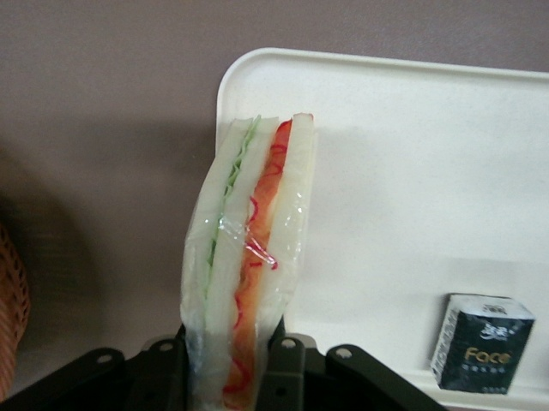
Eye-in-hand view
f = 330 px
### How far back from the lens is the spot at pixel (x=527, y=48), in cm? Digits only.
20.7

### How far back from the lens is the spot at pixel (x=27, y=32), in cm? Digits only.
22.2

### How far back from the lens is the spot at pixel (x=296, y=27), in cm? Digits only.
21.1

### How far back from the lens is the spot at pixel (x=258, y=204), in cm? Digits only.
14.3

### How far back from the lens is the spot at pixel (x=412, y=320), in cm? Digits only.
27.3

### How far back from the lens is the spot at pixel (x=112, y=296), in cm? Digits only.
28.1

